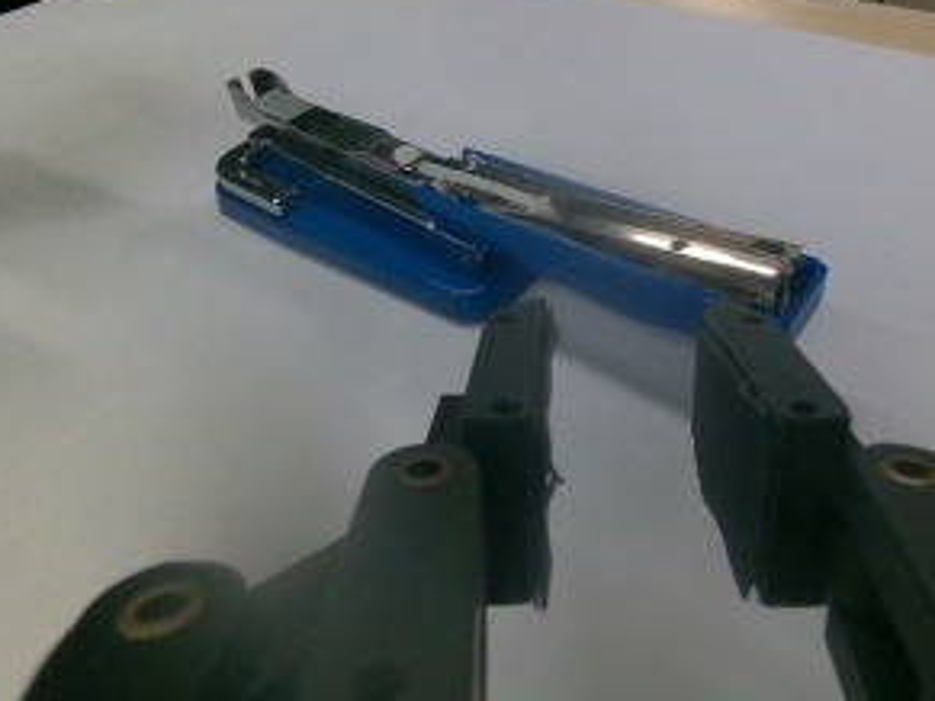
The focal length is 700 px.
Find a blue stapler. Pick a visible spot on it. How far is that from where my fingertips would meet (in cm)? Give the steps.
Where the fingertips would meet: pixel (616, 367), depth ≈ 11.2 cm
Blue stapler: pixel (451, 226), depth ≈ 20.0 cm
Forward = object depth - fingertip depth = 20.0 - 11.2 = 8.8 cm
Right of the fingertips ≈ -4.0 cm
Down from the fingertips ≈ -3.4 cm
Total distance = √(forward² + right² + down²) = √(8.8² + (-4.0)² + (-3.4)²) = 10.2 cm
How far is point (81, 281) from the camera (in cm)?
23.4
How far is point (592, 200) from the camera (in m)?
0.182
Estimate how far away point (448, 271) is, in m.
0.204
